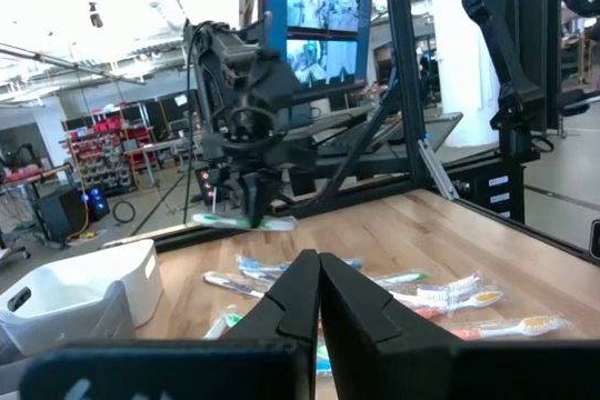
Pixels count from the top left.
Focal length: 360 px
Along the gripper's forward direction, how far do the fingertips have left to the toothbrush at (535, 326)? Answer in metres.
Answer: Approximately 0.165 metres
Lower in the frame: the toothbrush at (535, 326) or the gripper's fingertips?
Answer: The toothbrush at (535, 326)
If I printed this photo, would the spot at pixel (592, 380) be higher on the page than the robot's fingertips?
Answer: No
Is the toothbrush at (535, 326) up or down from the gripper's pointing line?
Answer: Down
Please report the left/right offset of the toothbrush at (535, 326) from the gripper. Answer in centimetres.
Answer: 21.2 centimetres right
